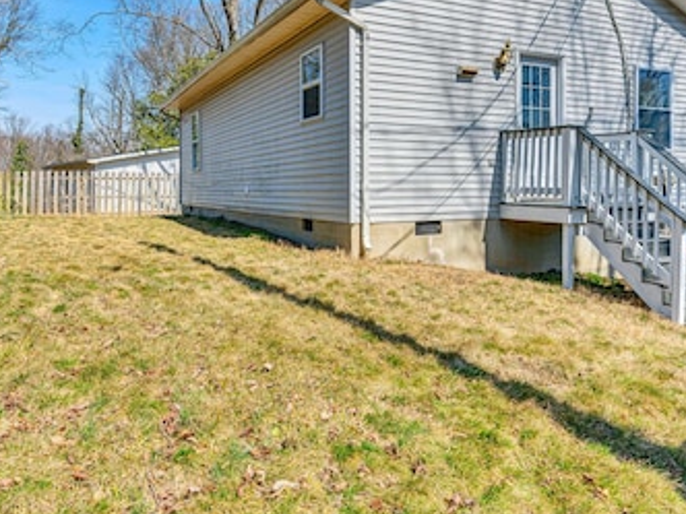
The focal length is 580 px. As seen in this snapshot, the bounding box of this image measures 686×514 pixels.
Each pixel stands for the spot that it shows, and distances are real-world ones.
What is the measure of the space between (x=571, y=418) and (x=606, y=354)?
1324mm

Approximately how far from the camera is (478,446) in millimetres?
3224

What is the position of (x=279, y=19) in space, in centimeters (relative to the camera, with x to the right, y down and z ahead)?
(-93, -353, 834)

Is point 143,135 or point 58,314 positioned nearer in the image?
point 58,314

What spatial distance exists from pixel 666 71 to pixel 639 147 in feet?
9.47

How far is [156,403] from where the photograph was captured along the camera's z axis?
3603 mm

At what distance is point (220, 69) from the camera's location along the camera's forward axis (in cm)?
1163

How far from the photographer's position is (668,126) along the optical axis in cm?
1010

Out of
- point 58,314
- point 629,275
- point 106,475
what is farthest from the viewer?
point 629,275

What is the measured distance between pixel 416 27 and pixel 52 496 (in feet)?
23.0

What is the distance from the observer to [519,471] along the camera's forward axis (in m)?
3.03

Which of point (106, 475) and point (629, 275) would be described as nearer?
point (106, 475)

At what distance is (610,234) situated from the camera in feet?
22.5

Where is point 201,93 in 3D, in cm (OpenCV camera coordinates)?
(-357, -416, 1447)

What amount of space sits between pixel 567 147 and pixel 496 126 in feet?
4.88

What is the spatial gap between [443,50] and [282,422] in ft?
20.7

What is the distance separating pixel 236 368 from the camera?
13.5 ft

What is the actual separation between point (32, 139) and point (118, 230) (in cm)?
3778

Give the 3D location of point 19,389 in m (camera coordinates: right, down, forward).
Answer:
(-2.01, 0.80, 3.75)

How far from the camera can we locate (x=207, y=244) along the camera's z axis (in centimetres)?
917

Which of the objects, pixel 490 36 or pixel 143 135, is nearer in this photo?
pixel 490 36

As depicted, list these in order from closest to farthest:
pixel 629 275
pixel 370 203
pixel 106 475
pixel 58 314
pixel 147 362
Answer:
pixel 106 475, pixel 147 362, pixel 58 314, pixel 629 275, pixel 370 203

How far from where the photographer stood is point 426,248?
27.3ft
